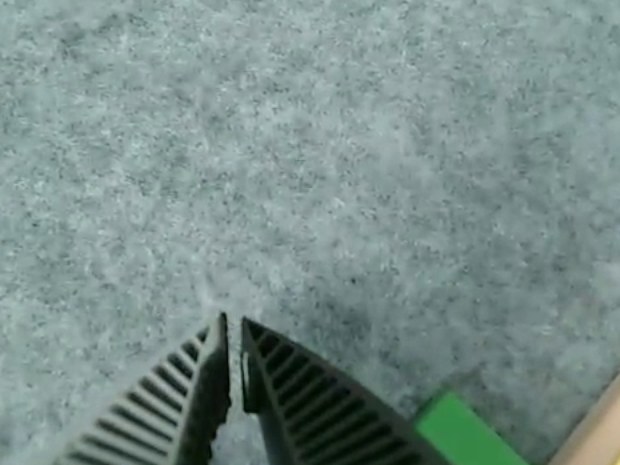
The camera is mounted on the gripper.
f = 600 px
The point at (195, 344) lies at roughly 0.114 m from the camera.
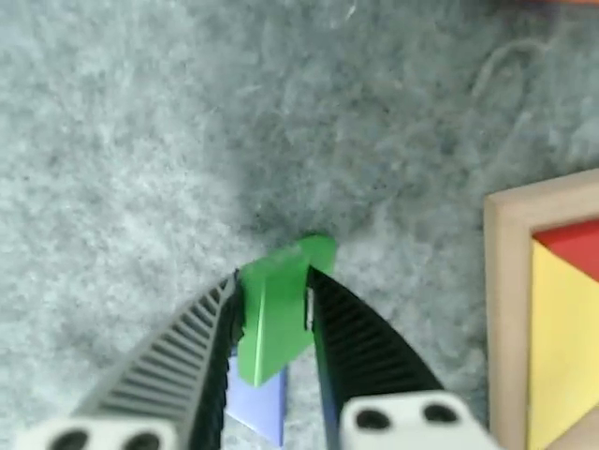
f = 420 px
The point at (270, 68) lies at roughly 0.122 m from the camera.
